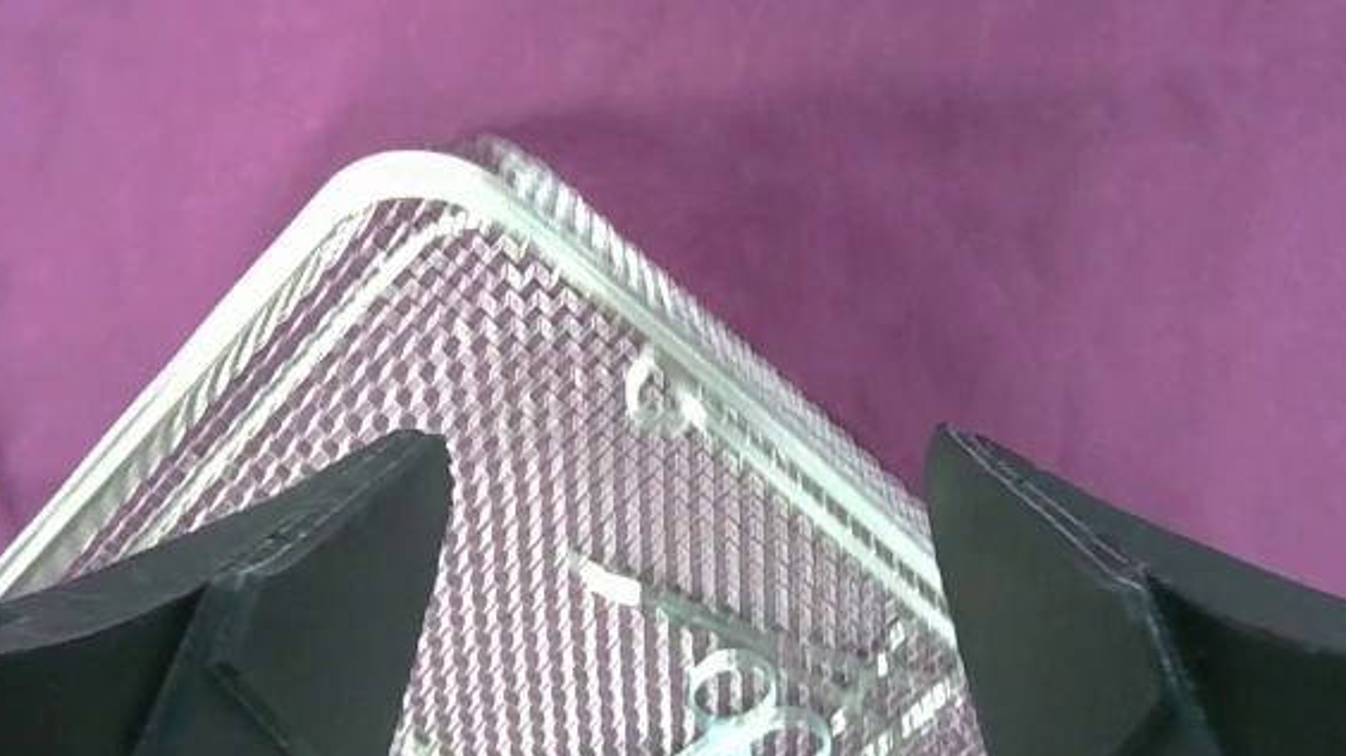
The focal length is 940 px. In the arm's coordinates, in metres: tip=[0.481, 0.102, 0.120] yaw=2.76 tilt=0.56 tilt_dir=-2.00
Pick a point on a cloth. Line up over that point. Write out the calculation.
Cloth: at (1017, 84)
Going straight down, the gripper lands at: (665, 352)
Gap right in the picture ≈ 0.091 m
Gap up in the picture ≈ 0.049 m
Picture right, in the arm's axes = (cos(yaw), sin(yaw)) = (cos(2.76), sin(2.76)) = (-0.928, 0.372)
Picture up, in the arm's axes = (-sin(yaw), cos(yaw)) = (-0.372, -0.928)
Move = gap right × picture right + gap up × picture up = 0.091 × (-0.928, 0.372) + 0.049 × (-0.372, -0.928) = (-0.103, -0.012) m
Target = tip + move = (0.481, 0.102) + (-0.103, -0.012) = (0.378, 0.090) m
Distance to move = √((-0.103)² + (-0.012)²) = 0.104 m
Lined up already (within 0.02 m)? 0.104 ≥ 0.02, so no
